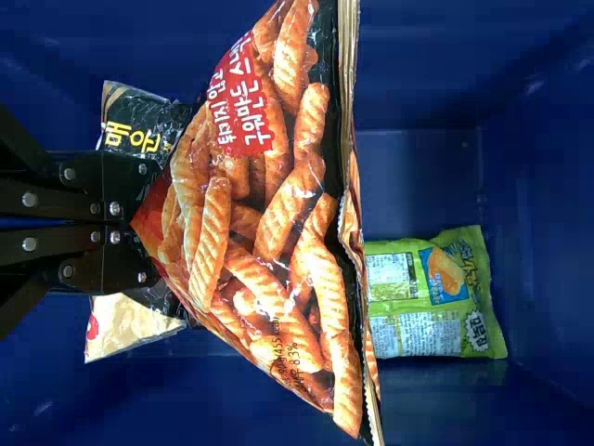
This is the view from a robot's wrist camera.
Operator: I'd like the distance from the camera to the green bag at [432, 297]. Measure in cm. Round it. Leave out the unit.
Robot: 23
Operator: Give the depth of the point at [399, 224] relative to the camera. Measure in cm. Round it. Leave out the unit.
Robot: 26
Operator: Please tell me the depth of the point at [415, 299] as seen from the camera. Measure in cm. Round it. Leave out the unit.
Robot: 23
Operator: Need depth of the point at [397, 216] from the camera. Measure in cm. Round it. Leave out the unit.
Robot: 26
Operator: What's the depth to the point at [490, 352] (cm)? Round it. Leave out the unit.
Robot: 23
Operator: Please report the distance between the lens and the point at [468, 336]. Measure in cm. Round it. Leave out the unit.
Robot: 23
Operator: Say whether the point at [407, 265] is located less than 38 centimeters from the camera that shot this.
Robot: yes
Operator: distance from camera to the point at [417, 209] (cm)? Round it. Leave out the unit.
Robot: 26
